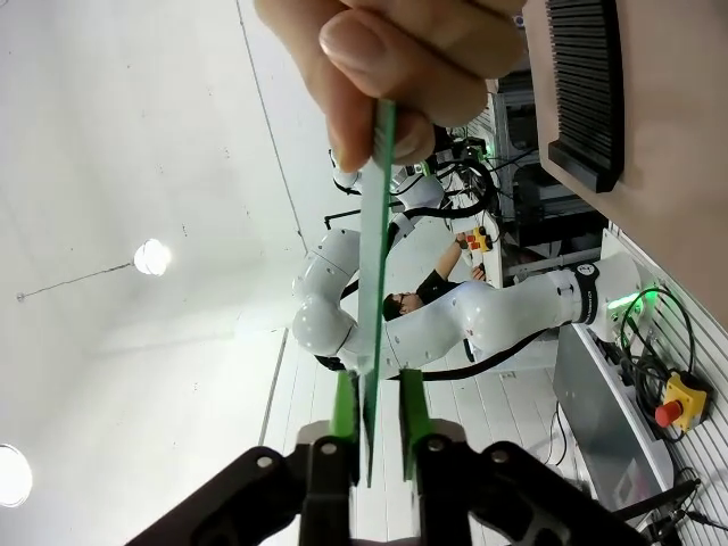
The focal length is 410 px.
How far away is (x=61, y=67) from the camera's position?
362.1cm

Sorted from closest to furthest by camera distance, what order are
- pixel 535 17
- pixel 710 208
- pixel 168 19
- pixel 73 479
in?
pixel 710 208 → pixel 535 17 → pixel 73 479 → pixel 168 19

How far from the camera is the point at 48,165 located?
12.407 ft

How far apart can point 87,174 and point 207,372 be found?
3.304 meters

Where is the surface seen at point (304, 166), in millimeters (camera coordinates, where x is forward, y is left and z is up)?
(4697, 727, 1386)

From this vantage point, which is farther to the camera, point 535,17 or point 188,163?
point 188,163

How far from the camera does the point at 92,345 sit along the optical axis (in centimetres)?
434.9

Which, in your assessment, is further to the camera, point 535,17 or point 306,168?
point 306,168

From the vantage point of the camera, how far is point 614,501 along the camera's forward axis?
0.762 meters

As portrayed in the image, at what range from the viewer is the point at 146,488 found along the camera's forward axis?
8.524 ft

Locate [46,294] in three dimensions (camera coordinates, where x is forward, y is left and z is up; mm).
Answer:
(3722, 3723, -130)

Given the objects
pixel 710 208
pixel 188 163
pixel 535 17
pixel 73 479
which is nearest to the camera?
pixel 710 208

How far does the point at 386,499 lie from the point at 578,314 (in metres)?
2.123

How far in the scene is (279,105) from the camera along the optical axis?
424.4 cm

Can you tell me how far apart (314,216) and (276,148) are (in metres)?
1.004

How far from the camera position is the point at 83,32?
3.423 metres

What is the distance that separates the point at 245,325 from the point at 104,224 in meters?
2.677

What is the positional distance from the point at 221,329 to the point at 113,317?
6.340 feet

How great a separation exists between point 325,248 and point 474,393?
257.9 centimetres

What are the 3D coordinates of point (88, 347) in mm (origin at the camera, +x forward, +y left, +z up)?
(4282, 3503, -816)

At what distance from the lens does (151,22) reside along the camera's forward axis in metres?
3.530

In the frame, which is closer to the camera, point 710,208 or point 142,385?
point 710,208

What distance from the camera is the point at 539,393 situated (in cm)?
292.0
